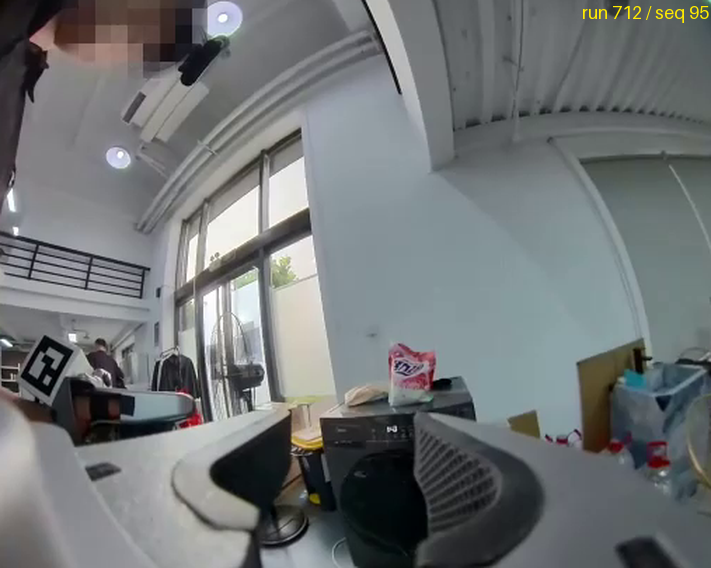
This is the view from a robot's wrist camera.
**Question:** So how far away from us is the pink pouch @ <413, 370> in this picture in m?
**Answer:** 0.78 m

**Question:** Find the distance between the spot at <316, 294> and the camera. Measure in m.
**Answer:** 2.16 m

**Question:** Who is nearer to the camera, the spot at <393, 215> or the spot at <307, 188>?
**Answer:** the spot at <393, 215>

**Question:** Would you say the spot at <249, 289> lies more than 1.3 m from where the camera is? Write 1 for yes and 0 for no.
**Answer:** 1

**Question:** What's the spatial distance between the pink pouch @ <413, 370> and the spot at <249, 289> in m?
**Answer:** 2.44 m

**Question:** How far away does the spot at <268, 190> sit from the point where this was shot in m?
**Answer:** 2.90 m

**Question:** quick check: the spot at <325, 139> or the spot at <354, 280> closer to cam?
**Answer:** the spot at <354, 280>

